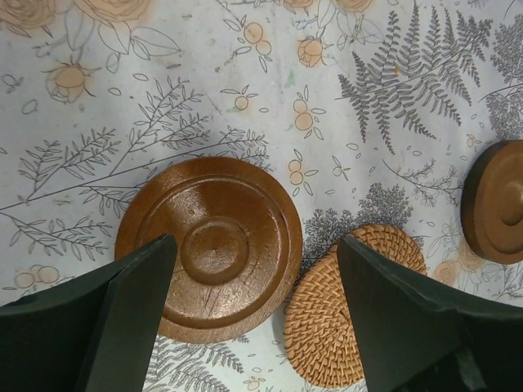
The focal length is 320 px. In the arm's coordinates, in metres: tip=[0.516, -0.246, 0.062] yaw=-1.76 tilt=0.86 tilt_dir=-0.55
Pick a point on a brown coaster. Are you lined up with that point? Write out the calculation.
Brown coaster: at (230, 216)
Going straight down, the gripper lands at: (230, 227)
Error right in the image ≈ 0.000 m
Error up in the image ≈ 0.007 m
Image right, in the arm's axes = (cos(yaw), sin(yaw)) = (cos(-1.76), sin(-1.76)) = (-0.188, -0.982)
Image up, in the arm's axes = (-sin(yaw), cos(yaw)) = (0.982, -0.188)
Move = error right · image right + error up · image up = 0.000 · (-0.188, -0.982) + 0.007 · (0.982, -0.188) = (0.007, -0.001) m
Target = tip + move = (0.516, -0.246) + (0.007, -0.001) = (0.523, -0.247) m
Length of the move = √(0.007² + (-0.001)²) = 0.007 m
Lined up (within 0.02 m)? 0.007 < 0.02, so yes
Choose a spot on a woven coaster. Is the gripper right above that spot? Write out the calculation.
Woven coaster: at (320, 339)
Going straight down, the gripper lands at: (230, 227)
Error right in the image ≈ 0.060 m
Error up in the image ≈ -0.079 m
Image right, in the arm's axes = (cos(yaw), sin(yaw)) = (cos(-1.76), sin(-1.76)) = (-0.188, -0.982)
Image up, in the arm's axes = (-sin(yaw), cos(yaw)) = (0.982, -0.188)
Move = error right · image right + error up · image up = 0.060 · (-0.188, -0.982) + (-0.079) · (0.982, -0.188) = (-0.089, -0.044) m
Target = tip + move = (0.516, -0.246) + (-0.089, -0.044) = (0.427, -0.290) m
Length of the move = √((-0.089)² + (-0.044)²) = 0.099 m
Lined up (within 0.02 m)? 0.099 ≥ 0.02, so no
